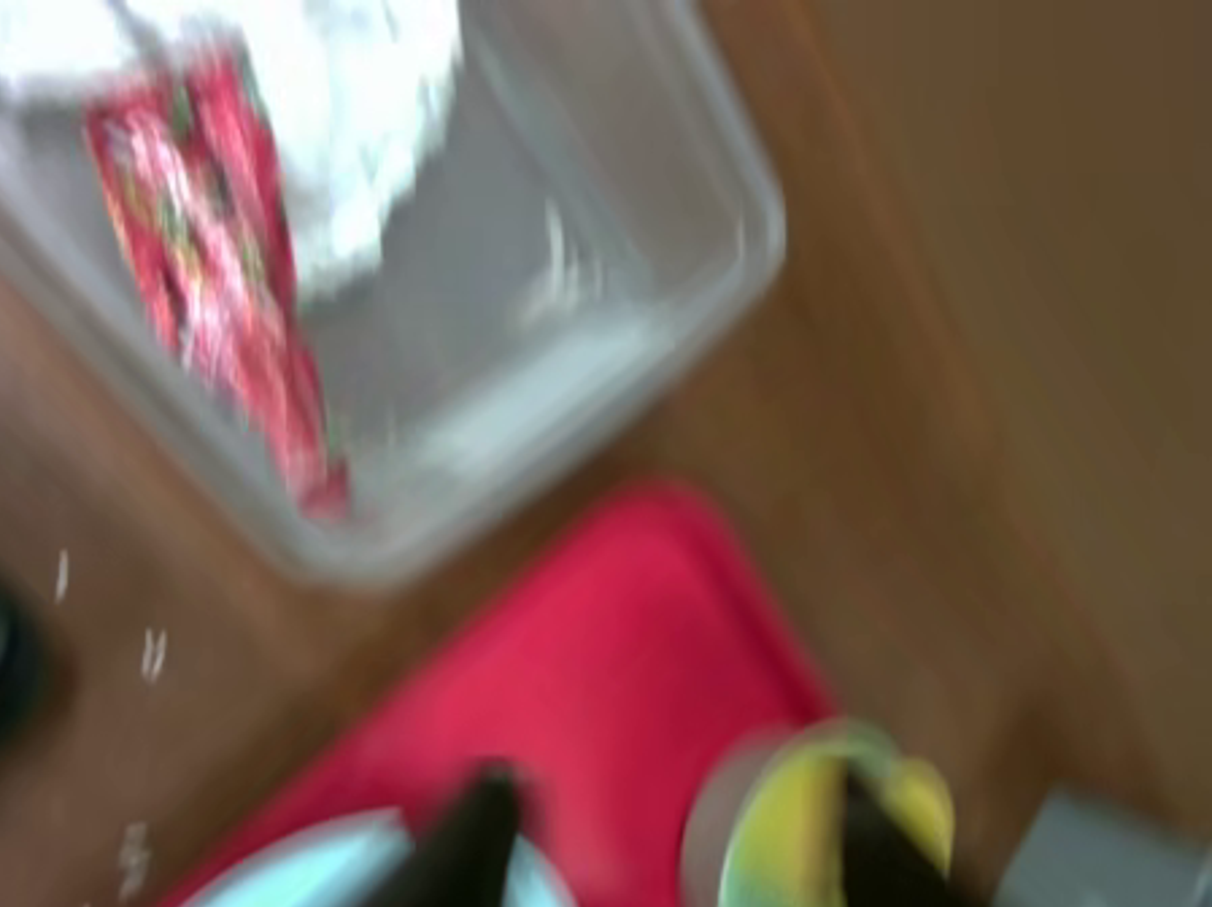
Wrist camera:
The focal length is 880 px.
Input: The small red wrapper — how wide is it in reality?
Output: It's about 4.7 cm across.
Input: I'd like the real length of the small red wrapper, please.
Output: around 12.4 cm
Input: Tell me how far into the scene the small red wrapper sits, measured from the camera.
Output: Roughly 25.6 cm from the viewpoint.
